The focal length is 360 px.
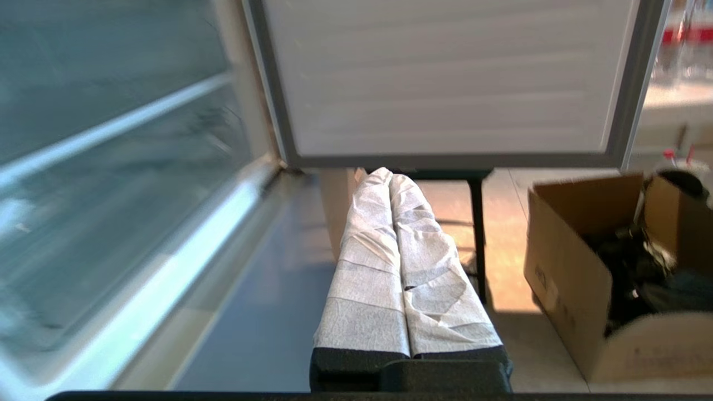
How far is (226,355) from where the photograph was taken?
0.463 m

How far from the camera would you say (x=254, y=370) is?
1.715 ft

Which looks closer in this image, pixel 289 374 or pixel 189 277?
pixel 189 277

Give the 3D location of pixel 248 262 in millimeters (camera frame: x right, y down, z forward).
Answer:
(-162, 87, 540)

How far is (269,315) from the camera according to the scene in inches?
22.95

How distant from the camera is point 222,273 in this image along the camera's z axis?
475 millimetres

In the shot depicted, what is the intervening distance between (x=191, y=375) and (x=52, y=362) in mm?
162

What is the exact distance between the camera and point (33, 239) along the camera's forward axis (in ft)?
0.847

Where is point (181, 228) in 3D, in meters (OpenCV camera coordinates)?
(-0.199, 0.027, 0.410)

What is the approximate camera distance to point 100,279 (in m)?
0.304

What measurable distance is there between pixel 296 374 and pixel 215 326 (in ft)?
0.904

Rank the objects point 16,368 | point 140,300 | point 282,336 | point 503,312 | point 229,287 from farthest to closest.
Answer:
point 503,312 → point 282,336 → point 229,287 → point 140,300 → point 16,368

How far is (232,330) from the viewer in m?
0.482

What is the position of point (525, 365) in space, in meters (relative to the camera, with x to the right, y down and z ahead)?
(0.556, 0.536, 1.189)

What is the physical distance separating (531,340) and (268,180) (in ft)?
3.652

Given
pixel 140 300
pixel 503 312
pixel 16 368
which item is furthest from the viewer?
pixel 503 312

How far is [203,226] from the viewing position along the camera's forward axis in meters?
0.444

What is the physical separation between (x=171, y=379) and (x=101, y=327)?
0.351 feet

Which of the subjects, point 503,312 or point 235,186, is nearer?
point 235,186

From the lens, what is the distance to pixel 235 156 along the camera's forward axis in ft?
1.758

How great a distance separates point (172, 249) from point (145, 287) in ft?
0.173

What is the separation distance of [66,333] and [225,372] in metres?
0.224

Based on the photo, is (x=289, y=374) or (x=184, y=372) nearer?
(x=184, y=372)
